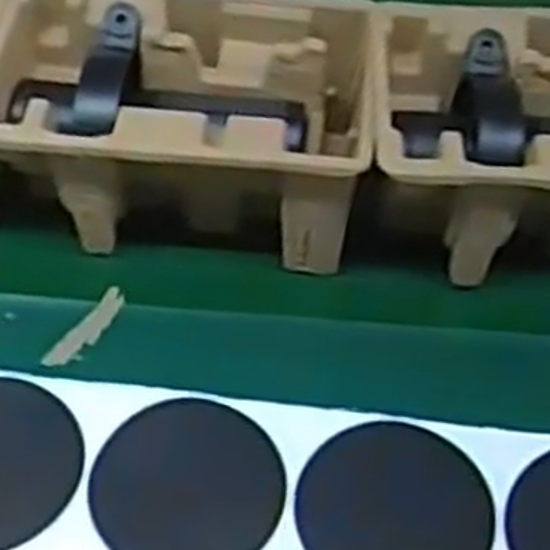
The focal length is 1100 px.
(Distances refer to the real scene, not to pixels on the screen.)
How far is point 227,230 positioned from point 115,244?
77 millimetres

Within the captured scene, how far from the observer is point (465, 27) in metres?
0.65

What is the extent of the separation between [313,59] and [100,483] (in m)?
0.27

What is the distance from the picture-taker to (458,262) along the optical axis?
656 mm

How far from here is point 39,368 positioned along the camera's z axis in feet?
2.02

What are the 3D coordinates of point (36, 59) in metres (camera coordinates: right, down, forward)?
(-0.150, -0.136, 0.688)

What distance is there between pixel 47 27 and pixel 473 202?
28.4 centimetres

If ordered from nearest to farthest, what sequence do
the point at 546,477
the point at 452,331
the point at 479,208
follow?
the point at 546,477, the point at 479,208, the point at 452,331

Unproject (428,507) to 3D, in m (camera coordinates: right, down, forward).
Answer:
(0.074, 0.112, 0.532)

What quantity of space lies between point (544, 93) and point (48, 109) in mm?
290

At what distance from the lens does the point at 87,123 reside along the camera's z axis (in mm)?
613

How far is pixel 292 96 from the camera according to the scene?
65.4cm

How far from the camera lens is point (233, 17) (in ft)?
2.20

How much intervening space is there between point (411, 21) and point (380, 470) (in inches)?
10.76

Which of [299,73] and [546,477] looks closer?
[546,477]

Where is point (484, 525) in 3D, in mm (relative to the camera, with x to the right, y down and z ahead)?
(101, 120, 528)

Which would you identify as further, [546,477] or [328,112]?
[328,112]

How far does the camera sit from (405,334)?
26.75 inches

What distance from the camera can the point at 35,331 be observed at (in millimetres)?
626

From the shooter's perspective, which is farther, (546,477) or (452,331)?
(452,331)

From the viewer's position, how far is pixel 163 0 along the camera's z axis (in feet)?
2.17

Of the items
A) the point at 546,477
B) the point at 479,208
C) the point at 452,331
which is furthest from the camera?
the point at 452,331

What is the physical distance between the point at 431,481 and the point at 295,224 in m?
0.17
